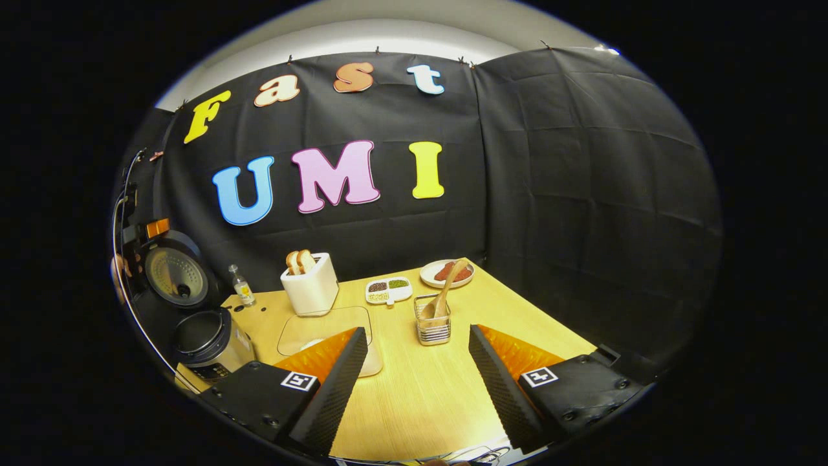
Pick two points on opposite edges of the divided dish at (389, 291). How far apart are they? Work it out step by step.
Actual size ≈ 17.0 cm
Edges: (365, 294), (412, 288)
Size in pixels = √((412 − 365)² + (294 − 288)²) = 47 px
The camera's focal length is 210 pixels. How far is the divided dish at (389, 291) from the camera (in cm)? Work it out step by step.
Distance = focal length × actual size / size in pixels = 210 × 17.0 / 47 = 76.0 cm
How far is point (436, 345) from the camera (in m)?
0.437
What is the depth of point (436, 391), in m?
0.296
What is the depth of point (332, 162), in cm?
80.1
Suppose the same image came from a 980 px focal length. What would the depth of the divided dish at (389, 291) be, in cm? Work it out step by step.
Distance = focal length × actual size / size in pixels = 980 × 17.0 / 47 = 354.5 cm
